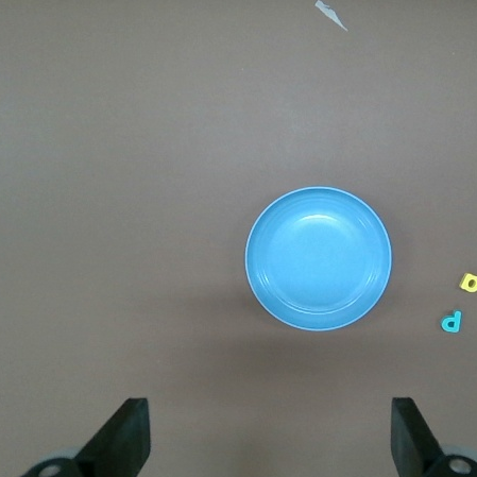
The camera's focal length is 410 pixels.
Quick one: depth of the blue plate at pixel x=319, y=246?
57.1 cm
Which way is the blue plate from the fingertips, left or right, and how far?
4.0 cm to the right
In the camera's picture, would you move the gripper up or down to point at the blue plate?
up
